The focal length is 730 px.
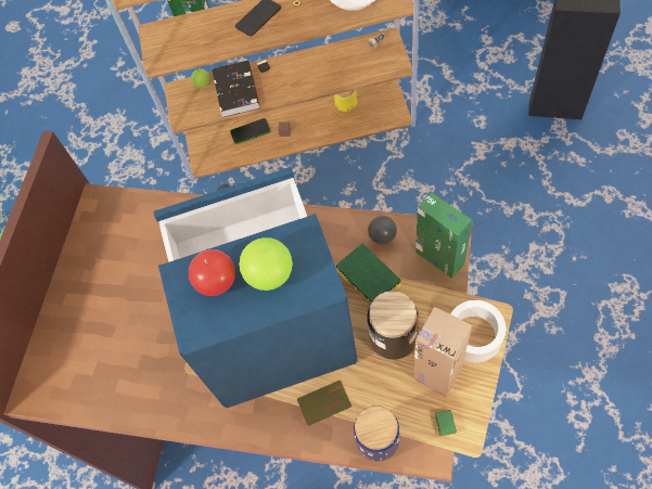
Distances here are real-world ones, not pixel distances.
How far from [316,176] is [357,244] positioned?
118.8 cm

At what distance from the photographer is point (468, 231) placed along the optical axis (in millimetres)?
1275

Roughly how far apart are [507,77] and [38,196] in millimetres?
1887

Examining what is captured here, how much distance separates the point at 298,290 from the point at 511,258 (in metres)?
1.461

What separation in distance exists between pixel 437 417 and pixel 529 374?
3.434 ft

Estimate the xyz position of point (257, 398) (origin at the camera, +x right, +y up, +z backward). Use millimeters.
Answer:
(-124, -279, -1326)

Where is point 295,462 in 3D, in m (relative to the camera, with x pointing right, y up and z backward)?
(-0.090, -0.644, -2.161)

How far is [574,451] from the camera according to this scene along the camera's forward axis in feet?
6.902

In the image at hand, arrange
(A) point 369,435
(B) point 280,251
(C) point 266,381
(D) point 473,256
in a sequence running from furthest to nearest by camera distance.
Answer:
1. (D) point 473,256
2. (C) point 266,381
3. (A) point 369,435
4. (B) point 280,251

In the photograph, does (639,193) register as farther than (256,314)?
Yes

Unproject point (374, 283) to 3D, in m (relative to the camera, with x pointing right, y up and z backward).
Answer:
(0.092, -0.073, -1.376)

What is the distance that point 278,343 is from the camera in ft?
3.715

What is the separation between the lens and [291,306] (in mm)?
1075

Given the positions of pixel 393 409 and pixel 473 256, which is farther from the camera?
pixel 473 256

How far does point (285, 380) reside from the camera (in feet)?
4.241

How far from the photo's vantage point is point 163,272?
1.119m

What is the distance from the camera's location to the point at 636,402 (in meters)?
2.150

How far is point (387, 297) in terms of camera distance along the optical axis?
1.256m

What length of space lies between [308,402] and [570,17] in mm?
1517

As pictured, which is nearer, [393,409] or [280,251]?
[280,251]

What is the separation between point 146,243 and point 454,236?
2.075ft

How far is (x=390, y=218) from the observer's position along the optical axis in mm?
1417

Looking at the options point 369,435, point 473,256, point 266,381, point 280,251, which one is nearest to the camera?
point 280,251
